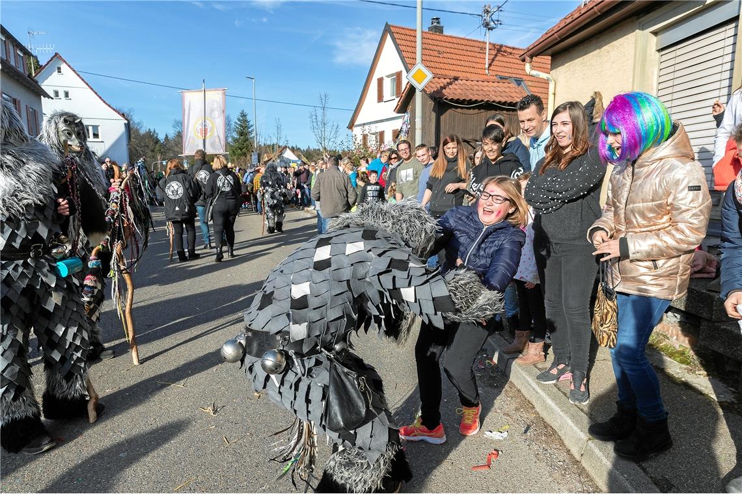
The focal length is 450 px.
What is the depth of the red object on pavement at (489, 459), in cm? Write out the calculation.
Endpoints: (473, 470), (498, 449)
Physical size ~ 19.2 cm
Size in the image = sqrt((498 - 473)**2 + (470 - 449)**2) = 33 px
Depth = focal length * physical size / size in the image = 450 * 19.2 / 33 = 261.8 cm
